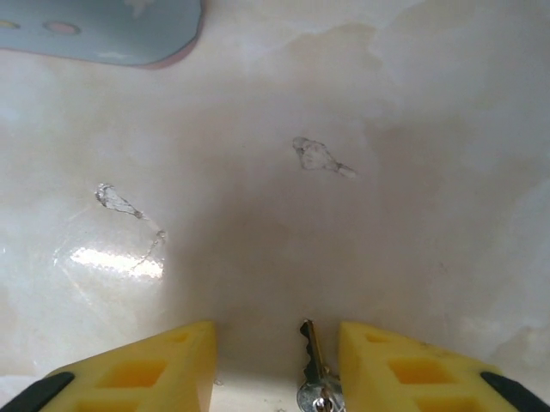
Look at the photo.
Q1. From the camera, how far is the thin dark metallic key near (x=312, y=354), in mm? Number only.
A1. 94

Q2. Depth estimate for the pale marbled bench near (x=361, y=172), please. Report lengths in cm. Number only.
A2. 8

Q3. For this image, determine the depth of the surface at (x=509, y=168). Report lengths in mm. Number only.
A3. 81

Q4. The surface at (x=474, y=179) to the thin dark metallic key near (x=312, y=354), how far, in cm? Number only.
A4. 6

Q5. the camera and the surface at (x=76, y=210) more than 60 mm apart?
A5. yes

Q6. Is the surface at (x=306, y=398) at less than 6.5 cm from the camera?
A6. no

